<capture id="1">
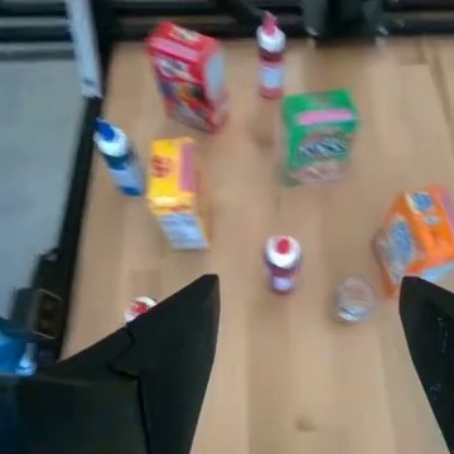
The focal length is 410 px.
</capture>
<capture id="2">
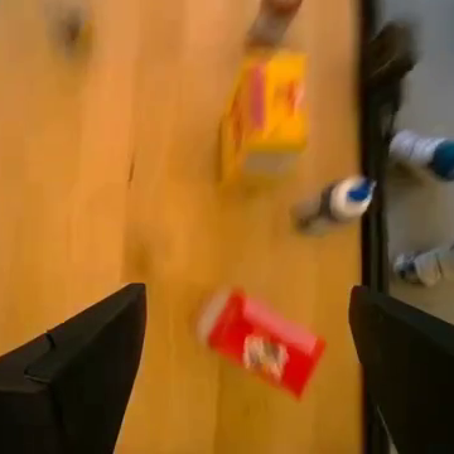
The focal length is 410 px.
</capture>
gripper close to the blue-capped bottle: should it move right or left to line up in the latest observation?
Right.
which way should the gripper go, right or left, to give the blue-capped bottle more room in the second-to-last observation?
Right.
